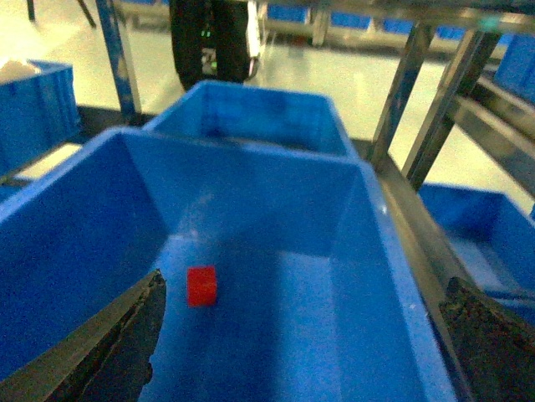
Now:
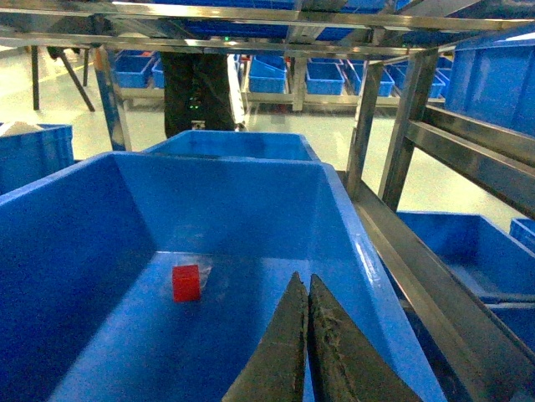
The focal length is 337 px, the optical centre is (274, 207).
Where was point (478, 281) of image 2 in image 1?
[489, 261]
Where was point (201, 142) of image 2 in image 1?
[216, 98]
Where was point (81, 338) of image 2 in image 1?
hidden
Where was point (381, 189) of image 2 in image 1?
[408, 165]
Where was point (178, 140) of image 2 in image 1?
[192, 98]
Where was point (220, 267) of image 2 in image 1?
[236, 261]
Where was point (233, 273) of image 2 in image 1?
[250, 270]
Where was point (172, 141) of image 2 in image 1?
[186, 102]
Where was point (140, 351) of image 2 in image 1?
[154, 367]
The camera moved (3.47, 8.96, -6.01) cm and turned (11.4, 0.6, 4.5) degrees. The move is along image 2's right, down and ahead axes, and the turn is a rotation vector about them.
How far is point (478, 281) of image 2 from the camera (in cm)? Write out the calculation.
Match in image 1: (489, 261)
Lens distortion: small
With the camera's turn undone = (489, 261) rotated by (-11.4, -0.6, -4.5) degrees = (501, 314)
Parallax in y = 314 - 281 = 33 px
Pixels from centre = 314 - 207 = 107 px
Depth = (focal length * move down - pixels from centre * move ahead) / parallax = (337 * 8.96 - 107 * (-6.01)) / 33 = (3019.52 - (-643.07)) / 33 = 3662.59 / 33 = 111.0 cm
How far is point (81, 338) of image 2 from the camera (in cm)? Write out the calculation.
Match in image 1: hidden, so can't triangulate
Depth ≈ 39.3 cm
